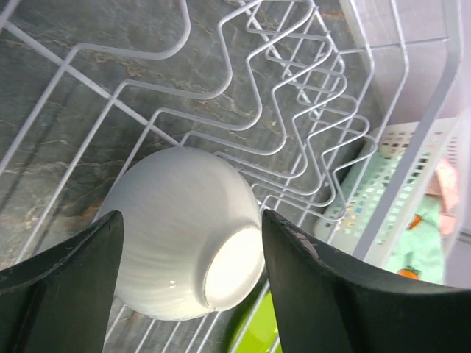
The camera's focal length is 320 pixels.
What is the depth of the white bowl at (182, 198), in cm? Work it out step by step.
Real size ≈ 9.7 cm
Edges: (163, 150), (202, 315)
Apparent size = √((202 - 163)² + (315 - 150)²) = 170 px
Distance = focal length × real size / apparent size = 320 × 9.7 / 170 = 18.3 cm
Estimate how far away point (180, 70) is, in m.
0.233
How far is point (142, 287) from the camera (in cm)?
16.6
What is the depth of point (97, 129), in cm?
20.5
